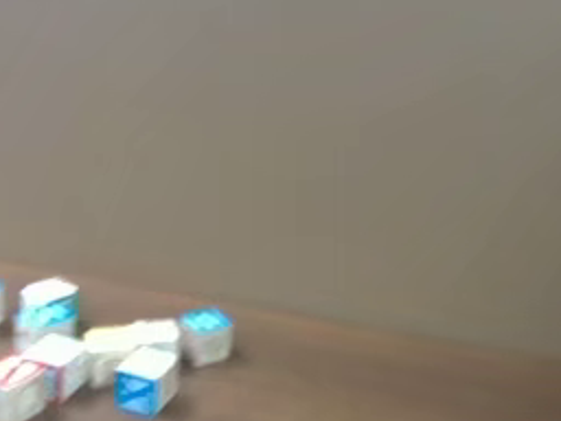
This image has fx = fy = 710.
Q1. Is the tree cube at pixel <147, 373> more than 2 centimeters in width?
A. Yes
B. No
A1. A

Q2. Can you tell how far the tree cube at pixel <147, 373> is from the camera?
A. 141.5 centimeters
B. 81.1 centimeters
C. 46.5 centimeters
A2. C

